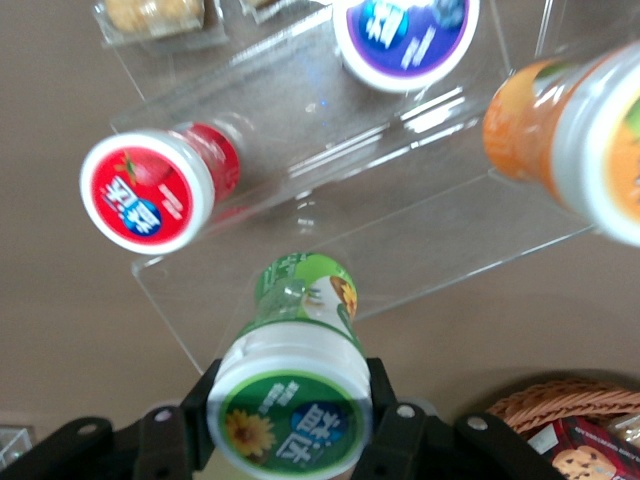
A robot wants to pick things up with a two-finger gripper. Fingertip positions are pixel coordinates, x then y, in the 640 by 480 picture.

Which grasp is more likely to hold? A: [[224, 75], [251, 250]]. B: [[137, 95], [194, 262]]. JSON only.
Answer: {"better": "B", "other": "slips"}

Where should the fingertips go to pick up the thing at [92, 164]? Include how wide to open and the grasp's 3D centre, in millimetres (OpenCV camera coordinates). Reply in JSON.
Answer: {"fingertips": [[127, 111], [207, 248]], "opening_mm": 78, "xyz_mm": [-80, -29, 197]}

